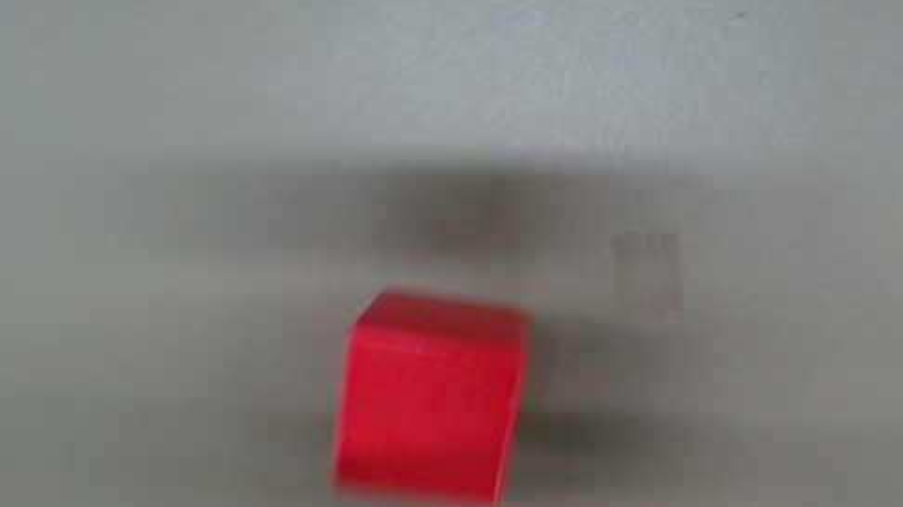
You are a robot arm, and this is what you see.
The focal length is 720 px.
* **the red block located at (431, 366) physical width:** 48mm
